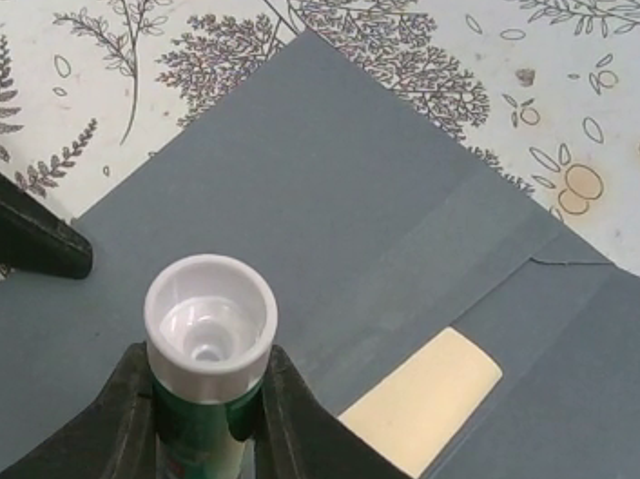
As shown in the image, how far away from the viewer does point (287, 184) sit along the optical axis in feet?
0.647

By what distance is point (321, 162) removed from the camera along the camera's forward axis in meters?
0.201

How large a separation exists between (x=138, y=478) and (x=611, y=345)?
0.134 m

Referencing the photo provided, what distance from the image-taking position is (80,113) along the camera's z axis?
201 millimetres

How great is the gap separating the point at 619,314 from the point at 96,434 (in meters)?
0.146

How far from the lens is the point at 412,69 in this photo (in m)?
0.220

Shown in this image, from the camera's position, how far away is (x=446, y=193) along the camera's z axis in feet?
0.659

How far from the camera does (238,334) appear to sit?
0.103 m

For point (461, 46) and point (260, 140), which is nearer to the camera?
point (260, 140)

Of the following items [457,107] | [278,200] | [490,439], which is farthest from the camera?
[457,107]

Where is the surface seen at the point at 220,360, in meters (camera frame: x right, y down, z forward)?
(-0.014, 0.017, 0.101)

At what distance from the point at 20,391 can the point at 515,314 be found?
0.413 ft

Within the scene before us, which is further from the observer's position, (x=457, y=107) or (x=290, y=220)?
(x=457, y=107)

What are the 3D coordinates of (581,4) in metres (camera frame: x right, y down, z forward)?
(0.080, -0.073, 0.238)

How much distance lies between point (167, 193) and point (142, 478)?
0.103 meters

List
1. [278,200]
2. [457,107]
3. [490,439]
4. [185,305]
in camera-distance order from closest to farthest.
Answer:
[185,305] → [490,439] → [278,200] → [457,107]

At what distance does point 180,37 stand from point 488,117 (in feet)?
0.309

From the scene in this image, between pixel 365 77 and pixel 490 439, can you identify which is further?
pixel 365 77

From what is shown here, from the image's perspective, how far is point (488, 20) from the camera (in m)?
0.231

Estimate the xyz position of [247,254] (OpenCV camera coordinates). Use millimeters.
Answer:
(-19, 4, 187)

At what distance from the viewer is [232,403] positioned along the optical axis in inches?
4.33

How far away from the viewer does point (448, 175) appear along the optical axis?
8.01 inches
